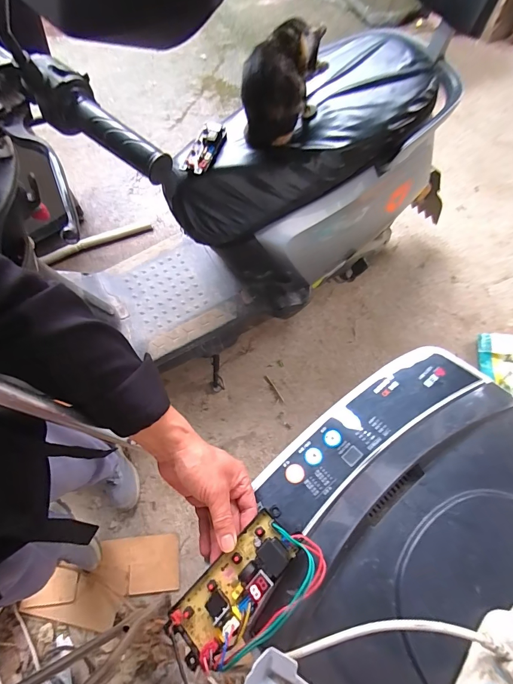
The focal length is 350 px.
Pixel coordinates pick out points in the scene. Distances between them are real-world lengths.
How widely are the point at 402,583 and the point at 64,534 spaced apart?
43.8 cm

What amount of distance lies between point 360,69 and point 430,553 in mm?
955

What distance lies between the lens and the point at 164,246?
3.827 ft

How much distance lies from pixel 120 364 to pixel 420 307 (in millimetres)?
1290

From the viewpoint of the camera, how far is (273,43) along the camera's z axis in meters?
0.65

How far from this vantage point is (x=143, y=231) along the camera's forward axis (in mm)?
1610

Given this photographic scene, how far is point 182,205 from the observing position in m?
0.81

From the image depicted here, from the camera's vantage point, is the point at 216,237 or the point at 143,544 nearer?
the point at 216,237

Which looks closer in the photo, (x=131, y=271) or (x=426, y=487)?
(x=426, y=487)

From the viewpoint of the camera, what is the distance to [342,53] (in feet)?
2.74

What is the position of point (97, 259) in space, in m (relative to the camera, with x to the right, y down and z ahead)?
(-0.712, -0.371, 1.575)

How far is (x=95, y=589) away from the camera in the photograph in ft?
3.24

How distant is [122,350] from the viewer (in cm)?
38.4

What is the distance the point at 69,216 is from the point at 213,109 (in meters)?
2.08

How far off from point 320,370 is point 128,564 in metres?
0.87

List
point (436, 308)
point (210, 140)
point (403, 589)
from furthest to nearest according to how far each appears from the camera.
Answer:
point (436, 308) > point (210, 140) > point (403, 589)

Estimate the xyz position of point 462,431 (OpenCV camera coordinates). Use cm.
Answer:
(25.3, 11.1, 43.2)

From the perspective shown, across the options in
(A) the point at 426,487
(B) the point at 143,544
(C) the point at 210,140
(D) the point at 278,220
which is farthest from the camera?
(B) the point at 143,544

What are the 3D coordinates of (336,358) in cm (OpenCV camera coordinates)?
(30.2, 6.2, 133.0)

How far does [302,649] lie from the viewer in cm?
33.0

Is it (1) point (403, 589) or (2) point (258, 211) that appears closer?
(1) point (403, 589)

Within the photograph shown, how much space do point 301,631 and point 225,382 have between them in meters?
0.96

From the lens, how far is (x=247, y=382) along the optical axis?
128.9 centimetres
